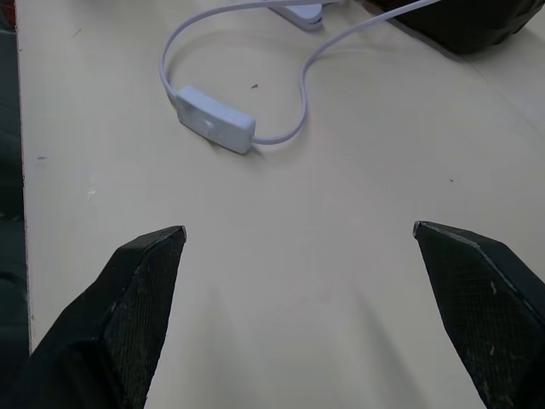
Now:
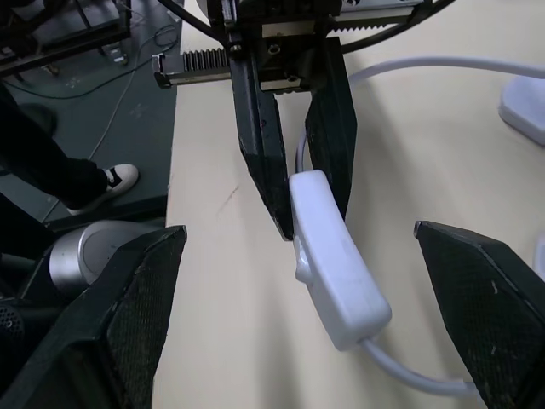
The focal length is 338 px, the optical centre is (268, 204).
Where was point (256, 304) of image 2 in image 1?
[74, 92]
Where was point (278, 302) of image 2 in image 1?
[92, 90]
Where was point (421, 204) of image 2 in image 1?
[195, 40]
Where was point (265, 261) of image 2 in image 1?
[81, 70]
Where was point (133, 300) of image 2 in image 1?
on the gripper
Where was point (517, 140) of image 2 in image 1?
[256, 13]
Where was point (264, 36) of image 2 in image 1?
out of view
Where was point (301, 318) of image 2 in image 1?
[110, 96]
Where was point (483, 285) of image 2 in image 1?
on the gripper
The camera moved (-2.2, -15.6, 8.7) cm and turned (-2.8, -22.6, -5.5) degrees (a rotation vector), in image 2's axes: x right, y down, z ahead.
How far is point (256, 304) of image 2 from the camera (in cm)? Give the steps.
In image 1: (74, 92)
Lens distortion: small
With the camera's turn undone = (74, 92) rotated by (2.8, 22.6, 5.5) degrees = (234, 78)
Disparity in y = 78 - 304 = -226 px
Pixels from centre = 78 - 204 = -126 px
Depth = (focal length × move down - pixels from centre × move ahead) / disparity = (338 × (-15.6) - (-126) × 8.7) / (-226) = (-5272.8 - (-1096.2)) / (-226) = -4176.6 / (-226) = 18.5 cm
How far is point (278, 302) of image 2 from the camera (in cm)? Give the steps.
In image 1: (92, 90)
Lens distortion: small
With the camera's turn undone = (92, 90) rotated by (2.8, 22.6, 5.5) degrees = (248, 75)
Disparity in y = 75 - 302 = -227 px
Pixels from centre = 75 - 204 = -129 px
Depth = (focal length × move down - pixels from centre × move ahead) / disparity = (338 × (-15.6) - (-129) × 8.7) / (-227) = (-5272.8 - (-1122.3)) / (-227) = -4150.5 / (-227) = 18.3 cm
